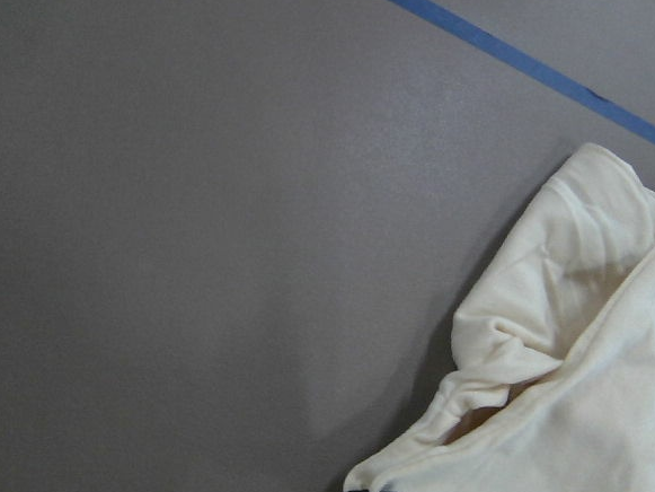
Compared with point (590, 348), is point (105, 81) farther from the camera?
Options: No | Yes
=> No
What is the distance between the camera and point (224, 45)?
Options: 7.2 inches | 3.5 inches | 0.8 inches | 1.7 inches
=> 7.2 inches
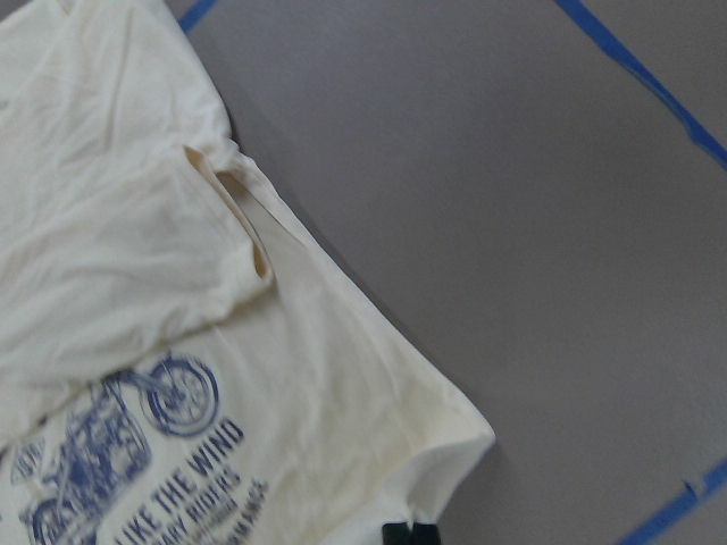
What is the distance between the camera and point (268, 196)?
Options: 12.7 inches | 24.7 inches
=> 12.7 inches
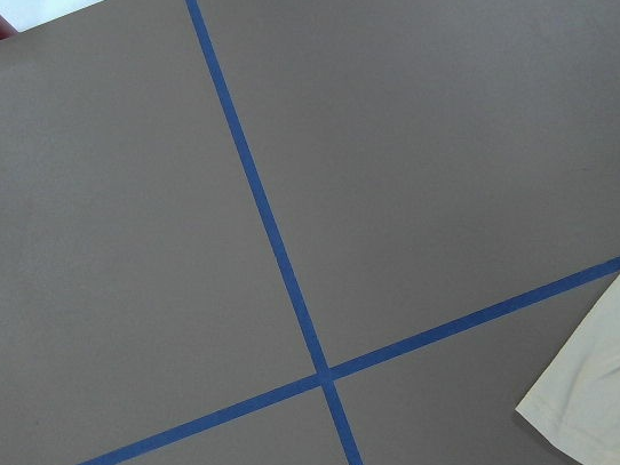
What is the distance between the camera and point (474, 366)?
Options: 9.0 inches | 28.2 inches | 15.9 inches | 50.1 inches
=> 15.9 inches
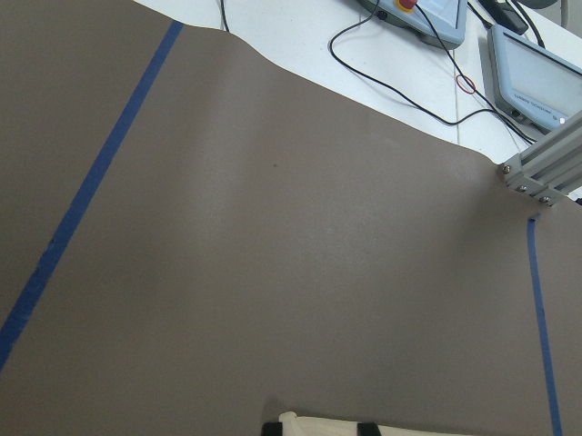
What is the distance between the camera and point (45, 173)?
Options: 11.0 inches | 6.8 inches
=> 11.0 inches
